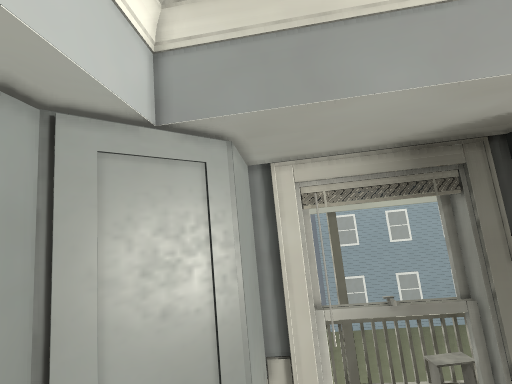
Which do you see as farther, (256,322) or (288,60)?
(256,322)

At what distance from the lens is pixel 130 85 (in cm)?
51.3

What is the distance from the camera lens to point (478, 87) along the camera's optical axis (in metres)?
0.566

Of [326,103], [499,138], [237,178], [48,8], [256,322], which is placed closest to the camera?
[48,8]

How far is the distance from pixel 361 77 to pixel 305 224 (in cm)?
63.6

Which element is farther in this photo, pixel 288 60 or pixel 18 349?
pixel 288 60

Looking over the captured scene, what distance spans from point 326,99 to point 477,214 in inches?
30.19

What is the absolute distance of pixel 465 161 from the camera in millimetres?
930

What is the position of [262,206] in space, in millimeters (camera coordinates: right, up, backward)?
(26, -57, -1012)

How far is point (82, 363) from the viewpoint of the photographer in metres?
0.434

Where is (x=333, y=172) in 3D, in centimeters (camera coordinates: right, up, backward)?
(29.6, 7.4, -98.0)

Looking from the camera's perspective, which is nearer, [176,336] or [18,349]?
[18,349]

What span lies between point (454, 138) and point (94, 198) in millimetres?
1148

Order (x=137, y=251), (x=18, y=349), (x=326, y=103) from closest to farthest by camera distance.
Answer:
(x=18, y=349)
(x=137, y=251)
(x=326, y=103)

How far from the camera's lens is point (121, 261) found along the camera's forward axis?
50.3 cm

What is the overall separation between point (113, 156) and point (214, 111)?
0.235m

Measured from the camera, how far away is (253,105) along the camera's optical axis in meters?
0.579

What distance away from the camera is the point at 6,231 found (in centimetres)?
38.3

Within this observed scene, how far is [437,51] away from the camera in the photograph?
1.795 feet

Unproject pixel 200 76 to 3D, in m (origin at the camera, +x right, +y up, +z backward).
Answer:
(-0.131, 0.272, -0.605)

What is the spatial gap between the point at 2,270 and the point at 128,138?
30.2 centimetres

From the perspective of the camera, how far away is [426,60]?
0.547m

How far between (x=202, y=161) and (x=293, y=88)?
27.7 centimetres
